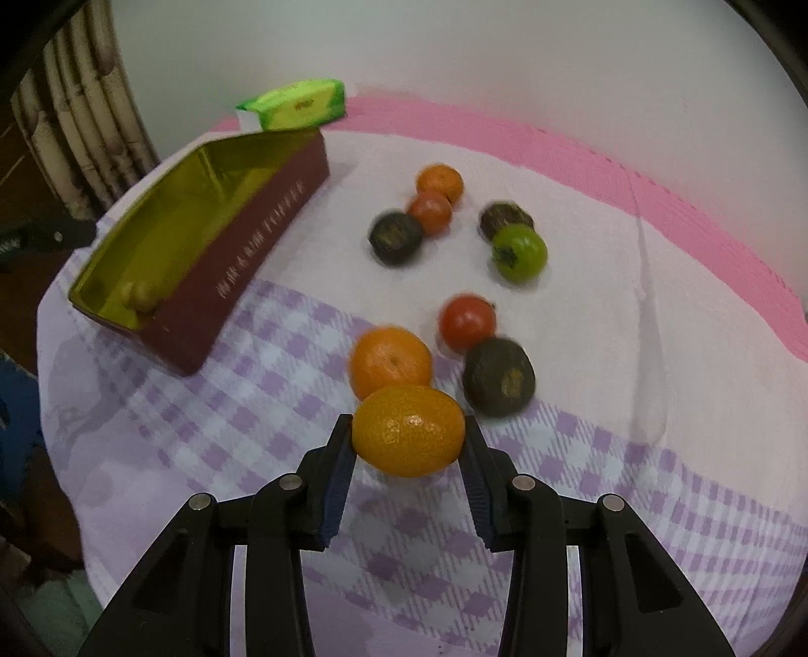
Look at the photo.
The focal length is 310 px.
Is it false that the yellow-orange citrus fruit at <408, 429> is closer to the camera than the red tomato at <467, 316>? Return JSON. -> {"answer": "no"}
In pixel coordinates with the origin at the top-left and y increasing downward, which has the smaller y value: the yellow-orange citrus fruit at <408, 429> or the green tomato at <517, 247>? Return JSON. -> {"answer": "the green tomato"}
Assuming the red tomato at <467, 316> and the yellow-orange citrus fruit at <408, 429> were identical in real size, which would cover fewer pixels, the yellow-orange citrus fruit at <408, 429> or the red tomato at <467, 316>? Return JSON. -> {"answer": "the red tomato"}
Working up from the photo's lower edge, would the yellow-orange citrus fruit at <408, 429> be met sooner than the green tomato at <517, 247>? Return JSON. -> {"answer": "yes"}
